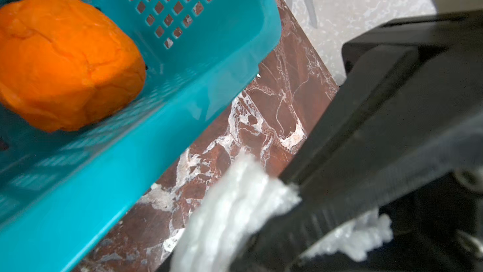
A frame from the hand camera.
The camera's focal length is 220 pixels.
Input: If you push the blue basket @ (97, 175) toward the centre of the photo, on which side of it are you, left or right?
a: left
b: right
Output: a
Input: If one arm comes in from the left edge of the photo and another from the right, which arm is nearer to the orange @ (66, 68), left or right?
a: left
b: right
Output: a
